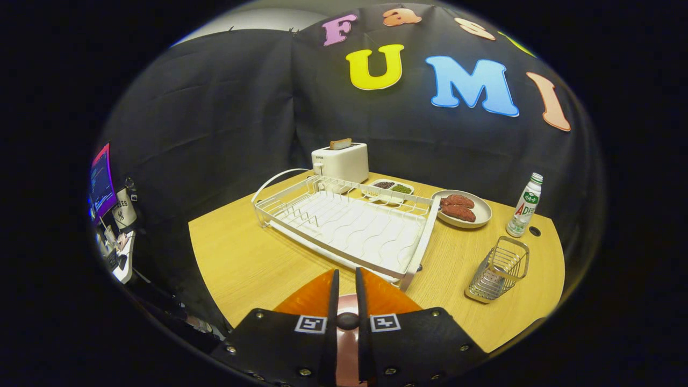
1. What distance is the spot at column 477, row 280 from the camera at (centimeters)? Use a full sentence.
The z-distance from the camera to the spot at column 477, row 280 is 19.5 centimetres.
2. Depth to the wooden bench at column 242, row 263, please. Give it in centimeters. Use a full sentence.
The wooden bench at column 242, row 263 appears at a camera distance of 30.1 centimetres.
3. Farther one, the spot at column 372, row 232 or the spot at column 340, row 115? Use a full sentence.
Looking at the spot at column 372, row 232 and the spot at column 340, row 115, the one further back is the spot at column 340, row 115.
